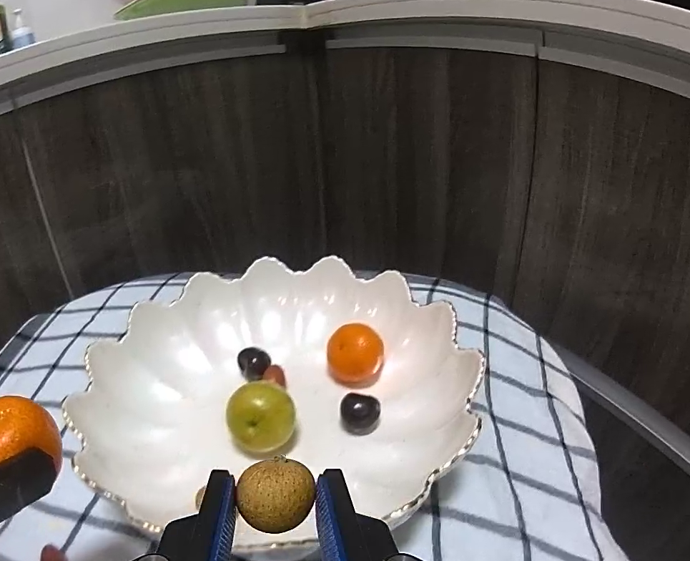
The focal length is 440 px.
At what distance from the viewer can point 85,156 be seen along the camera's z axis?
489mm

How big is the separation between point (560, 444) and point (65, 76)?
0.649 m

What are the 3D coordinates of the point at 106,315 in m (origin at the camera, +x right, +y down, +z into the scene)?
(-0.270, 0.033, 0.451)

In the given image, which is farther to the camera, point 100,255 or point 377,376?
point 100,255

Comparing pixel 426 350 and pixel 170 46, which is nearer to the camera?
pixel 426 350

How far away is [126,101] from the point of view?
501 mm

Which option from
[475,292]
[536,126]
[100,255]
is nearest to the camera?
[536,126]

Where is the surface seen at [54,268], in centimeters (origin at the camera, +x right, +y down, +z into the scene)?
(-38.9, -3.2, 50.8)

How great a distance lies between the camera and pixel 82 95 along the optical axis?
45.8 cm

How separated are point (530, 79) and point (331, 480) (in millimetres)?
441

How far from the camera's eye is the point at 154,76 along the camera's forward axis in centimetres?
51.2

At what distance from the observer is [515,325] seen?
42.5 cm

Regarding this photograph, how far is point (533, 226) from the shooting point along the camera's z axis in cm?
45.9

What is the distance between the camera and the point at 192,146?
58.7 cm

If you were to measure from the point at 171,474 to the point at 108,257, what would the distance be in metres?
0.403

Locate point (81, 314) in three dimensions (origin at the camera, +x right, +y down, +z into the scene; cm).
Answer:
(-30.9, 3.0, 45.4)

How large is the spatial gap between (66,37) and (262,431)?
506 millimetres

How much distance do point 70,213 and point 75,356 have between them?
225 mm

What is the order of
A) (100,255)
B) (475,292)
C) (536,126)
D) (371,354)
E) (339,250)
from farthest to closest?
(339,250), (100,255), (475,292), (536,126), (371,354)

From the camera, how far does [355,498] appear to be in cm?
24.8

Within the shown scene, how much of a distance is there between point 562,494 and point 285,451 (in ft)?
0.650

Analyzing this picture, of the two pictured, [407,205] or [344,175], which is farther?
[344,175]

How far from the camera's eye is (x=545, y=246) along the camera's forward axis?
454 mm
